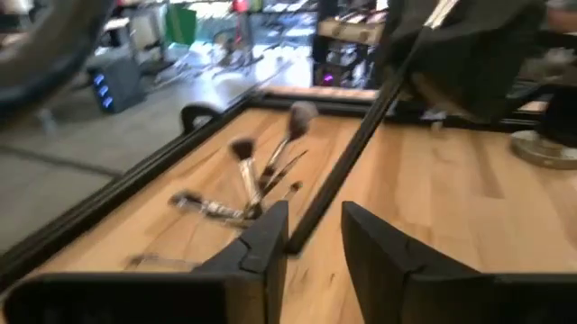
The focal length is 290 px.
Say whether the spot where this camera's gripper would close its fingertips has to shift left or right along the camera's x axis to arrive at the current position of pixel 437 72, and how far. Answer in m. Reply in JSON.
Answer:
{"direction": "right", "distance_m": 0.059}

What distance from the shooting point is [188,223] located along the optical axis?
0.37 m

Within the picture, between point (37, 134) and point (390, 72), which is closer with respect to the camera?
point (390, 72)

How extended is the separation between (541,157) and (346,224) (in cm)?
48.4

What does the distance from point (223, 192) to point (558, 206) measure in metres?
0.43

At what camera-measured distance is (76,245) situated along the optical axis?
350mm

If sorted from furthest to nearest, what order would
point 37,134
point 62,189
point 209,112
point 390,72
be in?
point 37,134, point 62,189, point 209,112, point 390,72

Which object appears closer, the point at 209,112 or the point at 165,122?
the point at 209,112

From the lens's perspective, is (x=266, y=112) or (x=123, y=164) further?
(x=123, y=164)

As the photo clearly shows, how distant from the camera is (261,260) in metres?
0.06

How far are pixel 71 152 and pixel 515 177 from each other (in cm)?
287.8

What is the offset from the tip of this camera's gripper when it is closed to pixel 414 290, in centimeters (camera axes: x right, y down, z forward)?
(1.4, 0.6, -5.2)

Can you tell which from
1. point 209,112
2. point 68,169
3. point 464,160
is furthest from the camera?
point 68,169

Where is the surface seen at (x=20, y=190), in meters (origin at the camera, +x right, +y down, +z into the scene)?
(-1.810, 0.169, 1.939)

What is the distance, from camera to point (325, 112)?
2.112 feet

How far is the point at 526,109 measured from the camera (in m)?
0.54

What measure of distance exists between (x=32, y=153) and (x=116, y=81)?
106.6 cm

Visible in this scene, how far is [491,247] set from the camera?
1.019 ft

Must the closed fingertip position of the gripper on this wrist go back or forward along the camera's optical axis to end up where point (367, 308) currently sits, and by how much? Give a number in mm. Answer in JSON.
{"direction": "back", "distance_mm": 28}

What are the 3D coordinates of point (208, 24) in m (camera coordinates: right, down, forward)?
(-1.093, -1.882, 3.890)

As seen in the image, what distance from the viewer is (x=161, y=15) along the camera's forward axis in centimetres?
393.8

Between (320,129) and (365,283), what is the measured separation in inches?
20.29

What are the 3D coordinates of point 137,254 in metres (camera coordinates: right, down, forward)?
(-0.175, 0.102, 0.332)

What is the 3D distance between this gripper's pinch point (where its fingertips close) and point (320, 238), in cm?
23.8

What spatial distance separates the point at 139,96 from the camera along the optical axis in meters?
3.31

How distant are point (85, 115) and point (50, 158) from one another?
0.94 metres

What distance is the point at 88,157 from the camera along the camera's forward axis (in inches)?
89.41
